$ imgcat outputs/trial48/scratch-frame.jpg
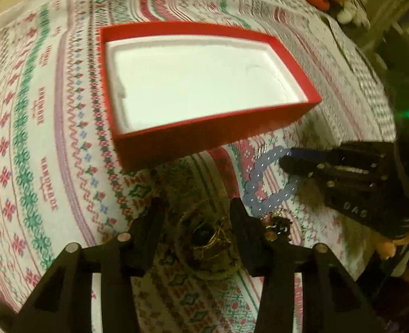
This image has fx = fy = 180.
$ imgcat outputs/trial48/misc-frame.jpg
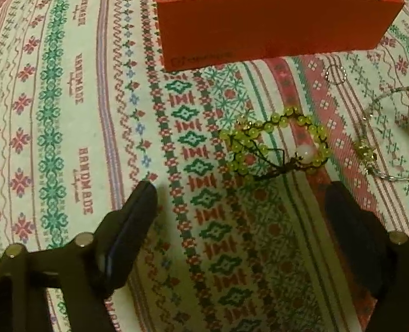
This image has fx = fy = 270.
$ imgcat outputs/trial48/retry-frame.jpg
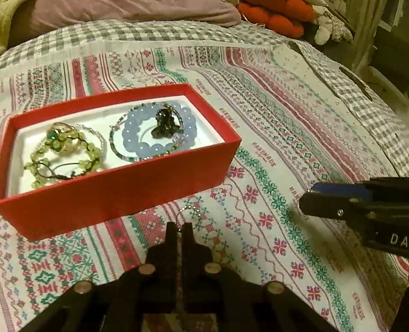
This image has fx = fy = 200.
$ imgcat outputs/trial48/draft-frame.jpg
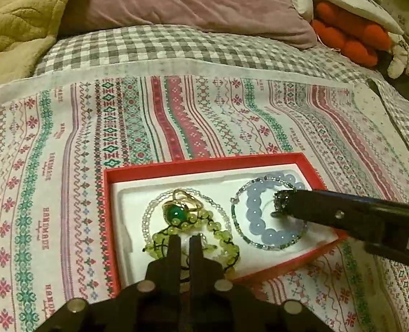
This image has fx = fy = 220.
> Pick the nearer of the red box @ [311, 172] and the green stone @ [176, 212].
green stone
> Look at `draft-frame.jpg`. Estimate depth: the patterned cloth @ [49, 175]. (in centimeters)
18.5
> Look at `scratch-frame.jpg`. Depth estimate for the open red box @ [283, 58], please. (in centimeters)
15.7
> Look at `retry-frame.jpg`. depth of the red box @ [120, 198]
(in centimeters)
12.8
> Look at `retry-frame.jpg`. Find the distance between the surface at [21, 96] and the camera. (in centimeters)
20.8
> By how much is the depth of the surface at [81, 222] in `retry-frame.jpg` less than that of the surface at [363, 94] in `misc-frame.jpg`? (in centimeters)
3.9
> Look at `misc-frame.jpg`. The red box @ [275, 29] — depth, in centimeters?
14.2
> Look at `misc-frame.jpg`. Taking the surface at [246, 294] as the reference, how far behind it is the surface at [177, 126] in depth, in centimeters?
2.9
